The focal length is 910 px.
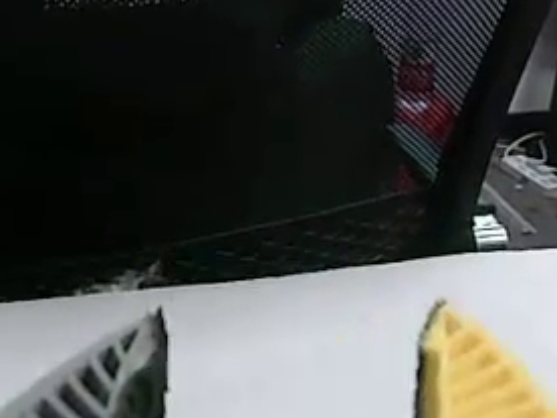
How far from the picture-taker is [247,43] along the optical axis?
0.529 metres

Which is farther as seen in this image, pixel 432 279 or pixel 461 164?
pixel 461 164

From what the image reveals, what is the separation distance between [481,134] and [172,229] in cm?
22.5

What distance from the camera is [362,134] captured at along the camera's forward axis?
1.962 ft

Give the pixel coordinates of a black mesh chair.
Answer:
(182,53)

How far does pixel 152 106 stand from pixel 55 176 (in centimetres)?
7.9

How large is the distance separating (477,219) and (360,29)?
0.739ft

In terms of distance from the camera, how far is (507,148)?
7.300 feet

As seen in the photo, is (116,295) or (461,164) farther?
(461,164)

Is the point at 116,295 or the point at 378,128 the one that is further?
the point at 378,128

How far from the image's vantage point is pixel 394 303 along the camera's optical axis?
449 mm

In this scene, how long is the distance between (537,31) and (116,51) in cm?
26.9

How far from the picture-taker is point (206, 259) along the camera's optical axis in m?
0.606

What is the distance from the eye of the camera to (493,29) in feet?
1.909

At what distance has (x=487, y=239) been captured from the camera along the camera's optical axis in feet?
2.318

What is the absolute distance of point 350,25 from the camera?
540 mm

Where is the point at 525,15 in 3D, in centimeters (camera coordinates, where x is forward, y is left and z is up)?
(57.2, -15.5, 12.2)

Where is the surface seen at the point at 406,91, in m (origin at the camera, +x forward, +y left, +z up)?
(0.591, -0.083, 0.076)
